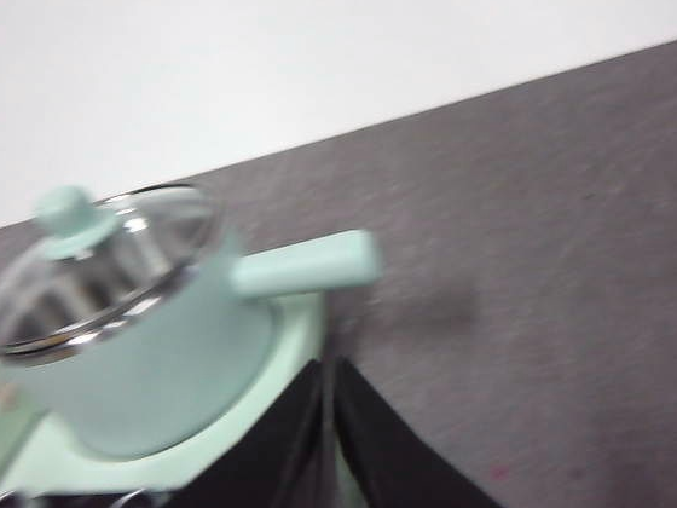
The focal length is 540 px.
Query: Robot, how far forward along the approach axis is the mint-green knob at (x=75, y=224) from your fingertips?
Result: ~7.3in
Query: Camera view: the lid at (x=115, y=254) left or right of the gripper?
Result: left
Query: How far forward of the tool tip is the lid at (x=115, y=254), along the tool axis?
Result: ~7.3in
Query: what sideways move puts the gripper in line with the mint-green knob at (x=75, y=224)?
Result: left 5.5in
